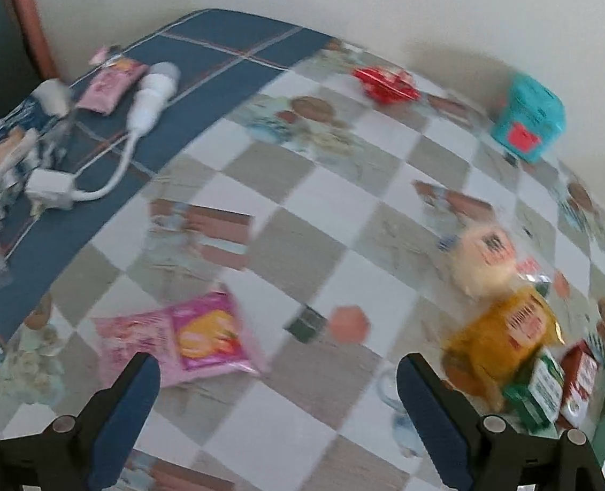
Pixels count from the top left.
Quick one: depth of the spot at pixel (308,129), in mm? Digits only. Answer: 325
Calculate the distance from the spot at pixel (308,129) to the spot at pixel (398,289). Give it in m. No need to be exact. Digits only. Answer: 0.19
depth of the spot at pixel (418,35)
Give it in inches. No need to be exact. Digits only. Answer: 15
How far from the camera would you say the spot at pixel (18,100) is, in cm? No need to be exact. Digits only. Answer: 78
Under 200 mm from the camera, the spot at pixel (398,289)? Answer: no
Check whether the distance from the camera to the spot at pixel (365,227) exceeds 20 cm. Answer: yes
